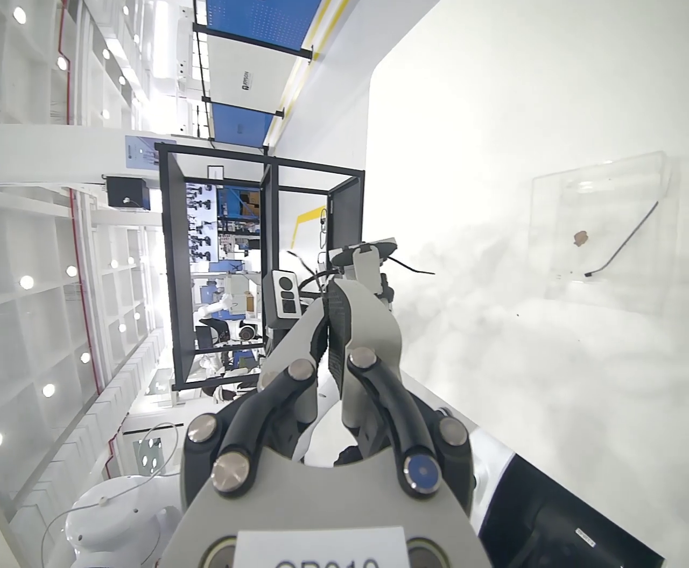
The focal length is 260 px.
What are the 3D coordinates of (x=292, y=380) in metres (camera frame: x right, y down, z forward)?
(-0.015, 0.034, 0.082)

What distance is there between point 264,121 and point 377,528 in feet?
12.998

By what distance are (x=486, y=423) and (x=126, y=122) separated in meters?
5.988

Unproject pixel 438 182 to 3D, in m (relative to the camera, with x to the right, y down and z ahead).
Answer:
(0.154, -0.139, 0.393)

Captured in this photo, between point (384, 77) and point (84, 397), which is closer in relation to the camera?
point (384, 77)

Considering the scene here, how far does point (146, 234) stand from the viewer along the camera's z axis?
468.1cm

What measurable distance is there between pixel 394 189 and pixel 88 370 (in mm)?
5150

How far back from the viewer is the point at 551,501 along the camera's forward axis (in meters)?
0.430

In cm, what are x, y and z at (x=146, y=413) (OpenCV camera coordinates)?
(-296.0, 216.4, 383.6)

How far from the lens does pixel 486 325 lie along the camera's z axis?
0.324 metres

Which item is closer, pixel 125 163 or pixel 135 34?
pixel 125 163

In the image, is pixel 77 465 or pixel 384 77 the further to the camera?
pixel 77 465

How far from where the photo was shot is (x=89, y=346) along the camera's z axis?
12.016ft

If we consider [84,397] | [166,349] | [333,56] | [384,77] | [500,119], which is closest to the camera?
[500,119]

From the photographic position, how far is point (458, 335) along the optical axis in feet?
1.197

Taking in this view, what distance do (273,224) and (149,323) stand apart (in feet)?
17.909

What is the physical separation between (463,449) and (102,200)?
504.9 centimetres

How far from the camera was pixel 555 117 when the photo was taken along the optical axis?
0.241m

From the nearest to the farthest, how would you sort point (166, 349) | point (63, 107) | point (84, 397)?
point (63, 107)
point (84, 397)
point (166, 349)

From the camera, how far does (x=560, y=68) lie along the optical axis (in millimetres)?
232

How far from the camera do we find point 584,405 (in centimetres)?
22.4

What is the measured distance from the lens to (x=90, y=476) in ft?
9.342
